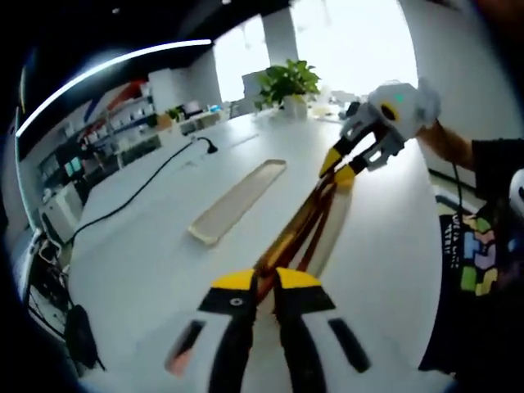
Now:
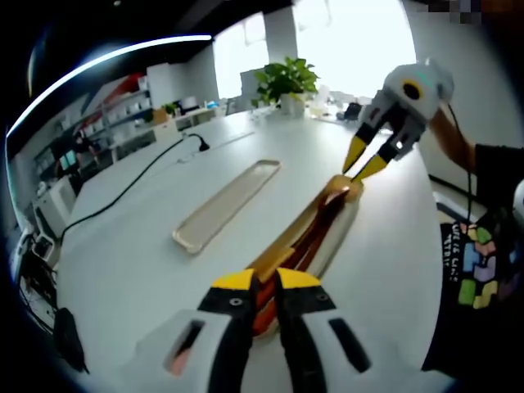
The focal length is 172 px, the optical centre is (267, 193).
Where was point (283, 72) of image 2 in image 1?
[285, 74]
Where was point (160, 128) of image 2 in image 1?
[165, 133]
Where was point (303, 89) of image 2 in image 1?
[305, 90]
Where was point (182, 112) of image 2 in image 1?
[185, 117]
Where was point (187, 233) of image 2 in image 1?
[203, 227]
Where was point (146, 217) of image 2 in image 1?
[161, 216]
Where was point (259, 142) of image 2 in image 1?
[265, 143]
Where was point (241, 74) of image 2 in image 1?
[243, 77]
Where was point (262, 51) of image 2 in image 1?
[262, 54]
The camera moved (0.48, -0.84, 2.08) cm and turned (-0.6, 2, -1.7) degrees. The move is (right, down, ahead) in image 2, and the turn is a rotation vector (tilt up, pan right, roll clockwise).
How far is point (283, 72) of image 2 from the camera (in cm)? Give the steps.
Match in image 1: (285, 74)
Lens distortion: too large to triangulate
Depth by eye: about 79.1 cm
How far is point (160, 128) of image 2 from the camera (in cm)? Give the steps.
Match in image 1: (165, 133)
Lens distortion: too large to triangulate
Depth by eye: about 212.3 cm
